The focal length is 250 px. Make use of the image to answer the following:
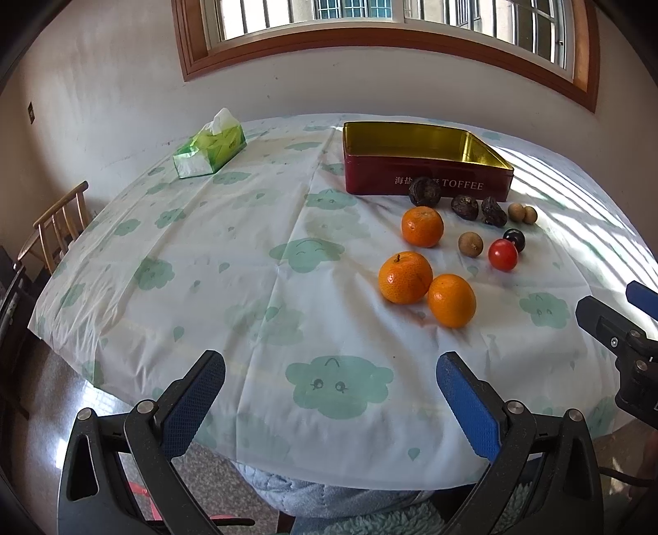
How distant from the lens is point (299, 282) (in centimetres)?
21.1

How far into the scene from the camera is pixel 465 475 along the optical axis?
10.2 cm

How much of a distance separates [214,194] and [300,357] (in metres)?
0.286

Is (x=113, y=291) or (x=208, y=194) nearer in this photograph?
(x=113, y=291)

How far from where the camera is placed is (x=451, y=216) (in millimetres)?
262

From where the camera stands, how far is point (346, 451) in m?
0.126

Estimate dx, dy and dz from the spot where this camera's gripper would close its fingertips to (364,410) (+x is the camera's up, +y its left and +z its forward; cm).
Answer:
(-4.7, -2.2, 1.0)

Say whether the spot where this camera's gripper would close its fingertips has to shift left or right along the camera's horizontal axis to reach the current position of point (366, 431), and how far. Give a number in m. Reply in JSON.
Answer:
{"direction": "right", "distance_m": 0.022}

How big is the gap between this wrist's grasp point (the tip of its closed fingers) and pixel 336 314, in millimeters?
58

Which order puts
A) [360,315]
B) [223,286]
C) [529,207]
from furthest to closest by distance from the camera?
[529,207] > [223,286] > [360,315]

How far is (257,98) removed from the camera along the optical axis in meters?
0.679

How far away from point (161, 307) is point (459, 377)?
0.244 meters

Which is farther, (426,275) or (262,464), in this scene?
(426,275)

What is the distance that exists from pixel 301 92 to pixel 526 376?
2.899 ft

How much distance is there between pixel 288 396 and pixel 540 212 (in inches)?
15.68

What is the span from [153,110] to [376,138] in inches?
39.91

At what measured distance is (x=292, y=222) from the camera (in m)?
0.268

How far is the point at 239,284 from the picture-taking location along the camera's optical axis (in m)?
0.214

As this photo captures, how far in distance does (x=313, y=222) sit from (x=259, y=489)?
0.311 meters

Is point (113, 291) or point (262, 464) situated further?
point (113, 291)

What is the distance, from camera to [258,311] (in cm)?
19.5

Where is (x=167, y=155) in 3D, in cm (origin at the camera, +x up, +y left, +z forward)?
(35.1, 46.5, 55.1)

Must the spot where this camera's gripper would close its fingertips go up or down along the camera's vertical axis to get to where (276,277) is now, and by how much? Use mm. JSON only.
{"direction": "up", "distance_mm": 36}

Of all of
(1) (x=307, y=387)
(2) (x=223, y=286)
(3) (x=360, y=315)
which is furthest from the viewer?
(2) (x=223, y=286)

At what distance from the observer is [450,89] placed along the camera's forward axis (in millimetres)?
551

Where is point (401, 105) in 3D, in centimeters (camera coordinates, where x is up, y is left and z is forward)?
(54.0, -22.1, 63.5)

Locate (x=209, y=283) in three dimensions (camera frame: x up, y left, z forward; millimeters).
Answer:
(-5, 113, 218)
